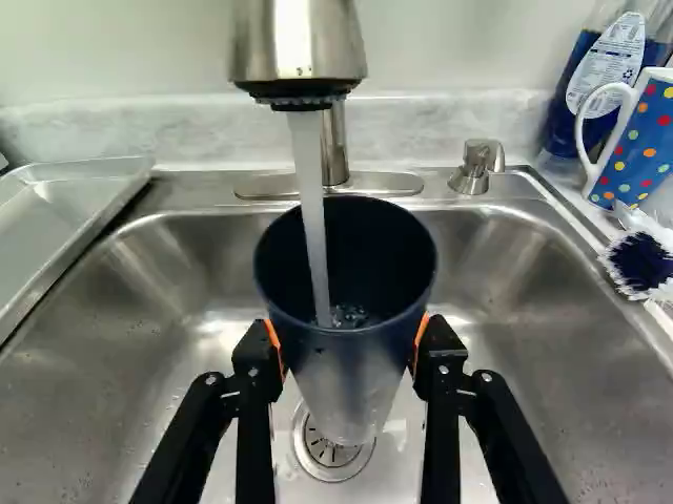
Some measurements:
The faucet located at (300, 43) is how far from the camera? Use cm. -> Depth: 6.9 centimeters.
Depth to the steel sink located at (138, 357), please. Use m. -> Close to 0.293 meters.
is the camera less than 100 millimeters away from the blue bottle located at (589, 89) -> No.
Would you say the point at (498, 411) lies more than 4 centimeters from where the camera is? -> Yes.
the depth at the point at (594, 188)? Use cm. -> It's about 28.7 centimeters away.
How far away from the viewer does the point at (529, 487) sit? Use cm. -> The depth is 7.5 centimeters.
